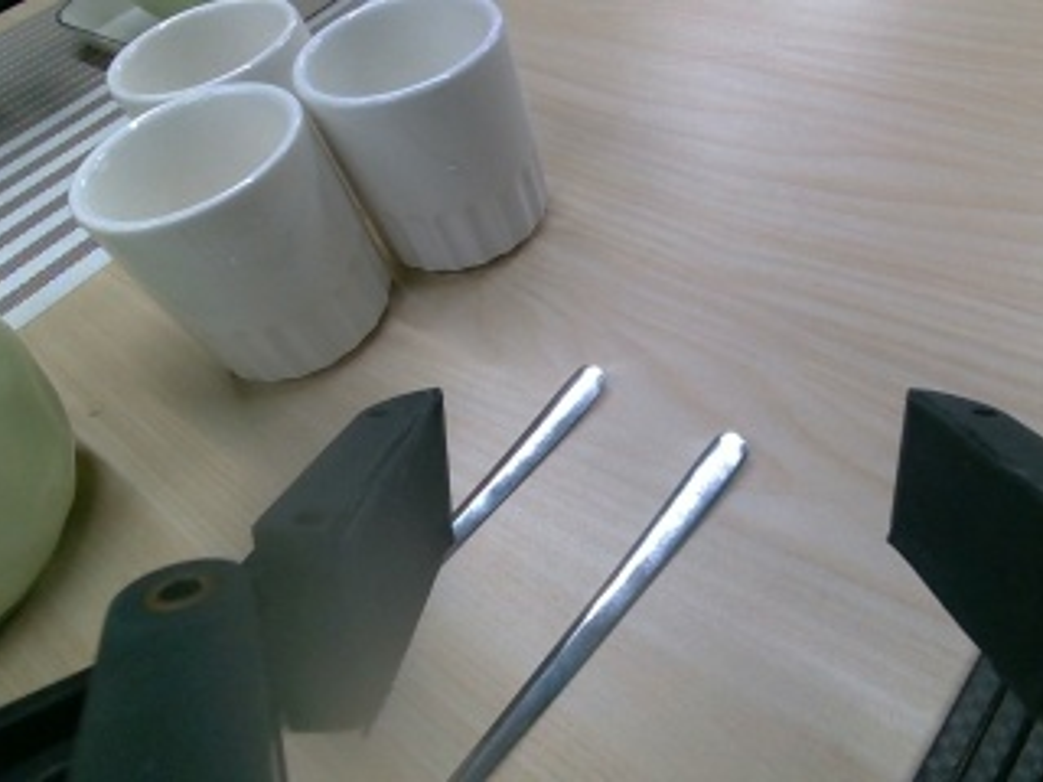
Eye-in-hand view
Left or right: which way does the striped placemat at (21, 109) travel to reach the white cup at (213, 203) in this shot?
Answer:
right
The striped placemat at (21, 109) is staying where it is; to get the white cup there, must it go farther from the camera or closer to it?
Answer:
farther
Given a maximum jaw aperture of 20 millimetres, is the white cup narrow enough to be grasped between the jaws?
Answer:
no
